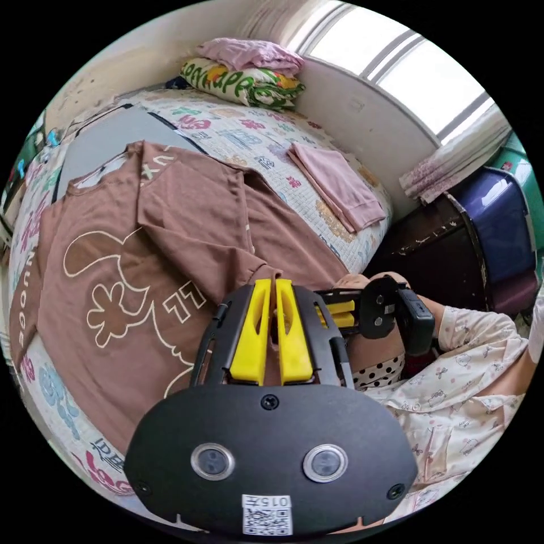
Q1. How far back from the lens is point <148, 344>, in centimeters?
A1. Roughly 22.6 cm.

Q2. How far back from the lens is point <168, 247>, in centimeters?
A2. Roughly 28.0 cm.

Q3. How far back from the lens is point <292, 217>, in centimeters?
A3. Roughly 44.5 cm.

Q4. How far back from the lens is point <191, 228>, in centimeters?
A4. Roughly 32.2 cm.

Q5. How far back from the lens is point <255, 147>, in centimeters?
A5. Roughly 55.6 cm.

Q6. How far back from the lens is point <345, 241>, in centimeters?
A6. Roughly 53.8 cm.

